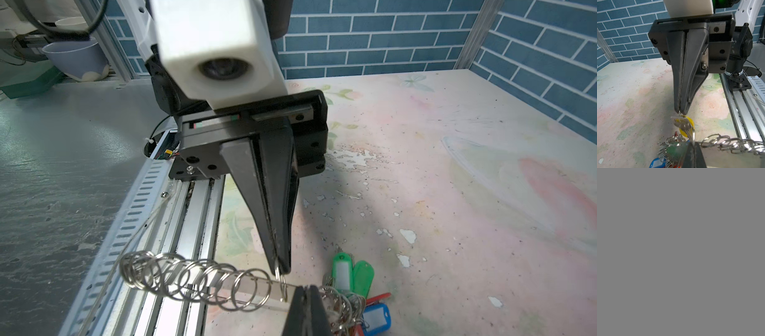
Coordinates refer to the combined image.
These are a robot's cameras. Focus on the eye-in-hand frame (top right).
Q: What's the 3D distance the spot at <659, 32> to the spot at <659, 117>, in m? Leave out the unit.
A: 0.225
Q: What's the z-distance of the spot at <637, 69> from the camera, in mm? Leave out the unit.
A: 566
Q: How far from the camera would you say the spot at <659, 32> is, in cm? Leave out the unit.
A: 10.8
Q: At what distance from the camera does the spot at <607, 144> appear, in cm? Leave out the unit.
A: 25.1
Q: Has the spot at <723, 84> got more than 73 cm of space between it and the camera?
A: no
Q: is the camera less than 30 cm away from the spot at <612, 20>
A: no
